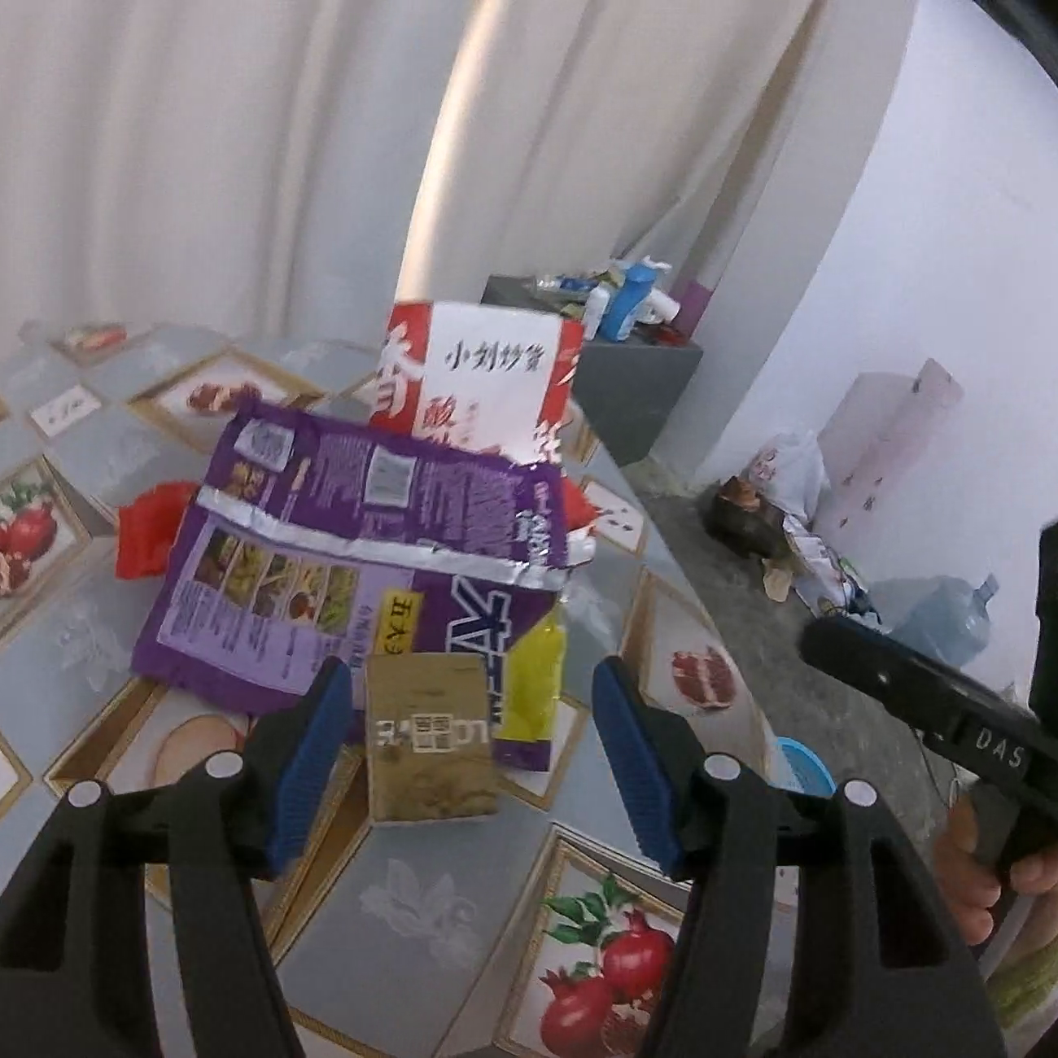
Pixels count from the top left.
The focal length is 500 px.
[request] So how far is the counter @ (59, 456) from the red wrapper @ (149, 530)? No need to be exact.
[reply] 154 millimeters
[request] So how far is the yellow scrap @ (535, 676) from the small gold carton @ (430, 749)? No need to be exact.
[reply] 71 millimeters
[request] So how far is the red-and-white bag @ (491, 379) from the torn purple snack bag @ (336, 562)? No need to be exact.
[reply] 155 millimeters
[request] Looking at this photo, what's the depth of the yellow scrap? No need to be exact.
[reply] 242 millimeters
[request] real length of the yellow scrap? No need to be exact.
[reply] 61 millimeters
[request] Give your best guess for how wide the yellow scrap is. No need to be exact.
[reply] 29 millimeters
[request] Tell me: the red-and-white bag @ (491, 379) or the torn purple snack bag @ (336, 562), which is nearer the camera?
[reply] the torn purple snack bag
[request] Which is more close to camera, the red wrapper or the counter?
[reply] the red wrapper
